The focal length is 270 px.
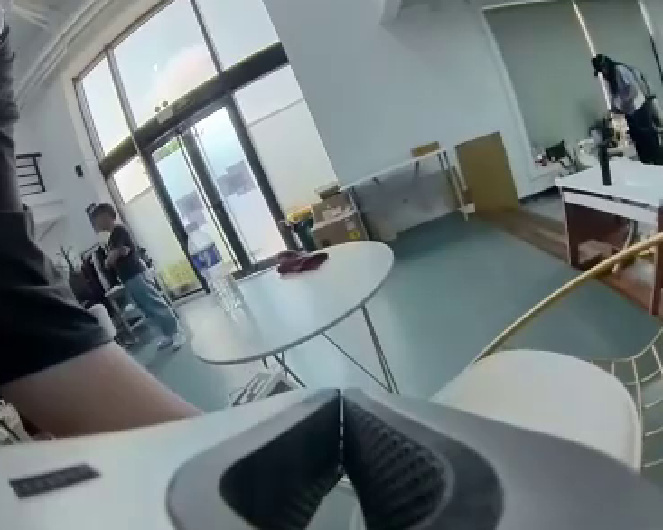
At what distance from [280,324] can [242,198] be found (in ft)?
11.270

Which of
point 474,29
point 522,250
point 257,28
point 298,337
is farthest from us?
point 257,28

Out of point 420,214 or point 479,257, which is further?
point 420,214

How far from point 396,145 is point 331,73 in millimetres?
1115

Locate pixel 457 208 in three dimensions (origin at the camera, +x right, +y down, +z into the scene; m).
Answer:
(1.475, -0.648, 2.968)

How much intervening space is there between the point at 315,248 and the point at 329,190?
29.03 inches

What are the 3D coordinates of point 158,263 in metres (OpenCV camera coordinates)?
(-2.803, -0.010, 4.009)

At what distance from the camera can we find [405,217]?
3052 mm

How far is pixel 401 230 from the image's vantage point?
3051mm

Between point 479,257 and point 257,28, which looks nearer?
point 479,257

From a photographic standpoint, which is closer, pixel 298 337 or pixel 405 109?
pixel 298 337

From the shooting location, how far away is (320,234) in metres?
2.610

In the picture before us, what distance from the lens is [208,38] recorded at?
2.802 m

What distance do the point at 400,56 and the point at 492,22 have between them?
4.544 feet

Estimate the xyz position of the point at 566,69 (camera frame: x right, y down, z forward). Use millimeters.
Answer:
(3127, -2576, 2424)

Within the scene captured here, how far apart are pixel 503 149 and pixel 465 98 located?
75.1 cm

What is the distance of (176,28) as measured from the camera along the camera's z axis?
277.6cm

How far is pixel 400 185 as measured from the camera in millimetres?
2933

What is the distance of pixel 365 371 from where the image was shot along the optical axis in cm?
121.5

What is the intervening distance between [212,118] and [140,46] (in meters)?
1.823

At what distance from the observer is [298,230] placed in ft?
10.686

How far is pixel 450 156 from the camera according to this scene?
2.865 meters

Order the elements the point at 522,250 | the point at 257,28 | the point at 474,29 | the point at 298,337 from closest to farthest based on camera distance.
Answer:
the point at 298,337, the point at 522,250, the point at 474,29, the point at 257,28
